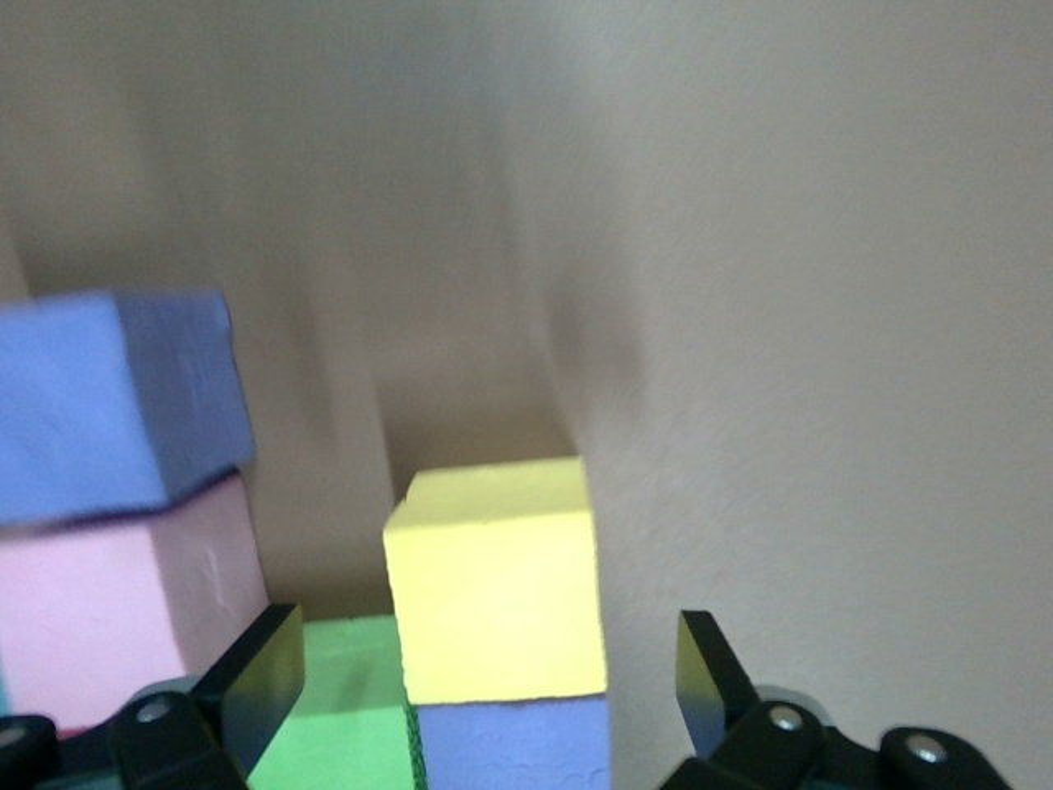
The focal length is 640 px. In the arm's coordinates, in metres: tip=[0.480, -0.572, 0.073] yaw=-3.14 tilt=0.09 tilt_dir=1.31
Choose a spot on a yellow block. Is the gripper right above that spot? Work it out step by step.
Yellow block: pixel (487, 543)
Going straight down, the gripper lands at: (495, 618)
Offset right in the image ≈ -0.001 m
Offset up in the image ≈ 0.022 m
Image right, in the arm's axes = (cos(yaw), sin(yaw)) = (cos(-3.14), sin(-3.14)) = (-1.000, -0.002)
Image up, in the arm's axes = (-sin(yaw), cos(yaw)) = (0.002, -1.000)
Move = offset right * image right + offset up * image up = -0.001 * (-1.000, -0.002) + 0.022 * (0.002, -1.000) = (0.001, -0.022) m
New position = tip + move = (0.480, -0.572) + (0.001, -0.022) = (0.481, -0.594) m
Length of the move = sqrt(0.001^2 + (-0.022)^2) = 0.022 m
Lined up (within 0.02 m)? 0.022 >= 0.02, so no
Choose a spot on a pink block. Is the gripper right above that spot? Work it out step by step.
Pink block: pixel (119, 604)
Going straight down, the gripper lands at: (495, 618)
Offset right in the image ≈ -0.114 m
Offset up in the image ≈ -0.001 m
Image right, in the arm's axes = (cos(yaw), sin(yaw)) = (cos(-3.14), sin(-3.14)) = (-1.000, -0.002)
Image up, in the arm's axes = (-sin(yaw), cos(yaw)) = (0.002, -1.000)
Move = offset right * image right + offset up * image up = -0.114 * (-1.000, -0.002) + (-0.001) * (0.002, -1.000) = (0.114, 0.001) m
New position = tip + move = (0.480, -0.572) + (0.114, 0.001) = (0.594, -0.571) m
Length of the move = sqrt(0.114^2 + 0.001^2) = 0.114 m
Lined up (within 0.02 m)? 0.114 >= 0.02, so no
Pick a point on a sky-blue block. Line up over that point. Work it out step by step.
Sky-blue block: pixel (122, 399)
Going straight down, the gripper lands at: (495, 618)
Offset right in the image ≈ -0.105 m
Offset up in the image ≈ 0.061 m
Image right, in the arm's axes = (cos(yaw), sin(yaw)) = (cos(-3.14), sin(-3.14)) = (-1.000, -0.002)
Image up, in the arm's axes = (-sin(yaw), cos(yaw)) = (0.002, -1.000)
Move = offset right * image right + offset up * image up = -0.105 * (-1.000, -0.002) + 0.061 * (0.002, -1.000) = (0.105, -0.061) m
New position = tip + move = (0.480, -0.572) + (0.105, -0.061) = (0.585, -0.633) m
Length of the move = sqrt(0.105^2 + (-0.061)^2) = 0.121 m
Lined up to begin with (within 0.02 m)? 0.121 >= 0.02, so no
